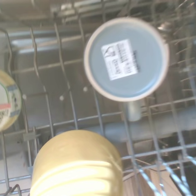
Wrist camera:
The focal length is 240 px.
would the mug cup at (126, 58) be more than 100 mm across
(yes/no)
No
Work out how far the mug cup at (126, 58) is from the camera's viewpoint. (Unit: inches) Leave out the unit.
8.9
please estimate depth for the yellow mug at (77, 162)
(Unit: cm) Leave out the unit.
23.6
